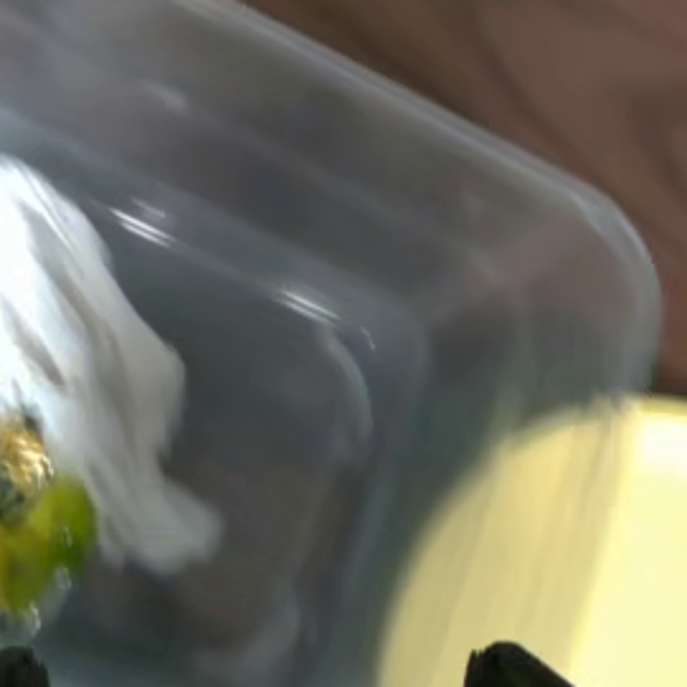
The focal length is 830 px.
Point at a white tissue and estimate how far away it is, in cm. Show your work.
Pixel: (84, 371)
Opposite edges: (8, 412), (143, 322)
Size in pixels = √((143 - 8)² + (412 - 322)²) = 162 px
True size ≈ 4.2 cm
Depth = focal length · true size / size in pixels = 830 · 4.2 / 162 = 21.5 cm
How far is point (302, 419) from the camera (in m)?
0.245
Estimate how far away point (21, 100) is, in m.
0.243
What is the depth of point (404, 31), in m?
0.280
